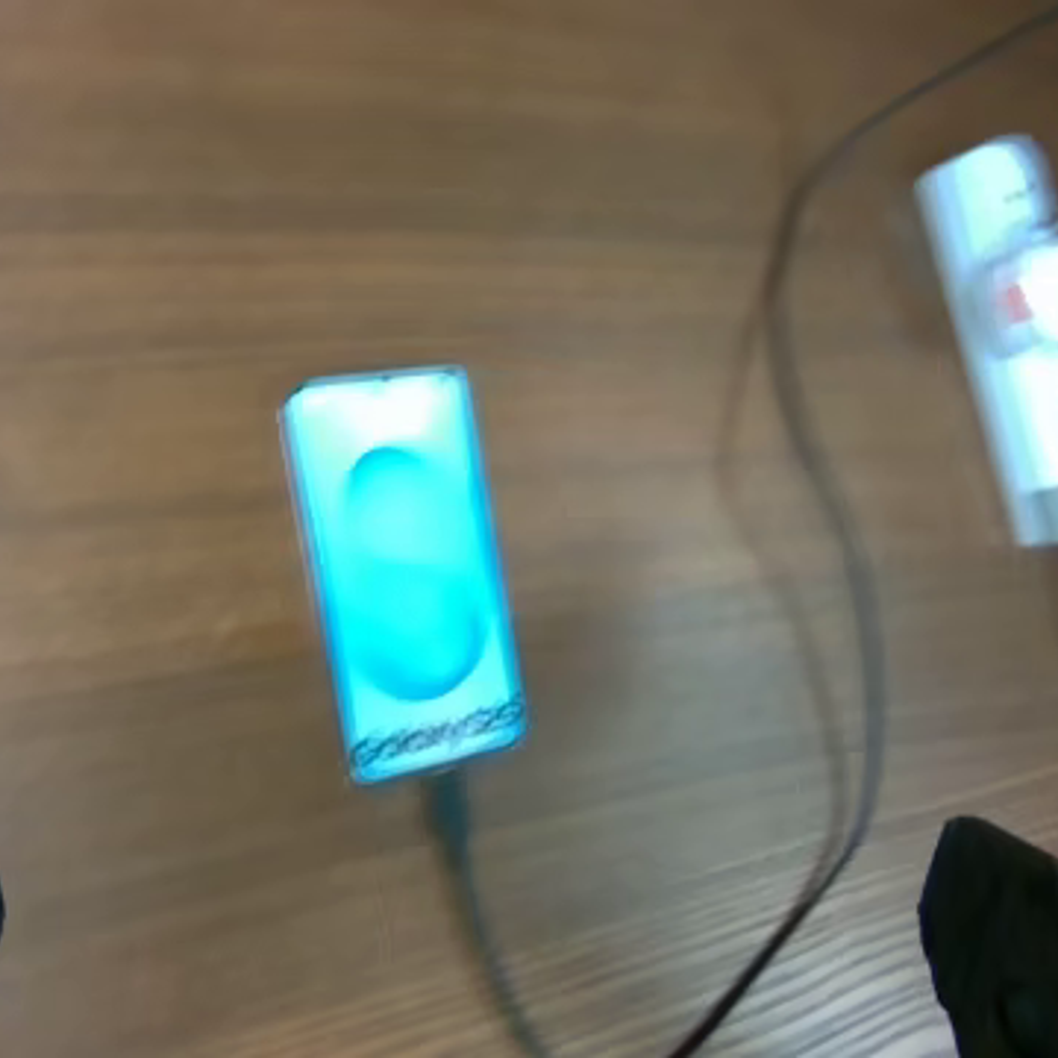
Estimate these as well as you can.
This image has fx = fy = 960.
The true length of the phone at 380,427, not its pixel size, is 145 mm.
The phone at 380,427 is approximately 70 mm in width.
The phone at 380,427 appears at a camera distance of 350 mm.
